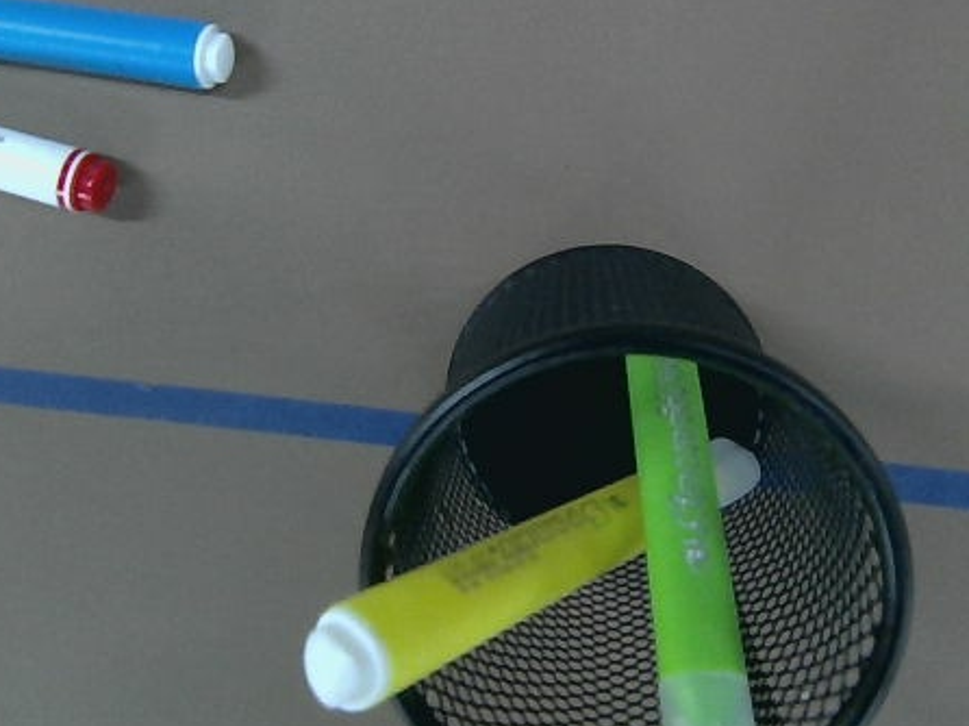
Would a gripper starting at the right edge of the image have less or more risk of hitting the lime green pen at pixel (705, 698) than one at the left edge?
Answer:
more
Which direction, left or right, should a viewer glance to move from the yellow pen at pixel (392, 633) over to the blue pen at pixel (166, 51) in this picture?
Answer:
left
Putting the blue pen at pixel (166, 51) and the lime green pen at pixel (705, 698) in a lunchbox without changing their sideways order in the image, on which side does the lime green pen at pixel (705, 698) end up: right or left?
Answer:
right
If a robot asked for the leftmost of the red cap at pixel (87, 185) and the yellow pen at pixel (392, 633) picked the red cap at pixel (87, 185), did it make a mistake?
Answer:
no
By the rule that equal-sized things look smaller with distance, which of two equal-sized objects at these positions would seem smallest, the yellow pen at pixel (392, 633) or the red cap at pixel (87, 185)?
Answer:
the red cap
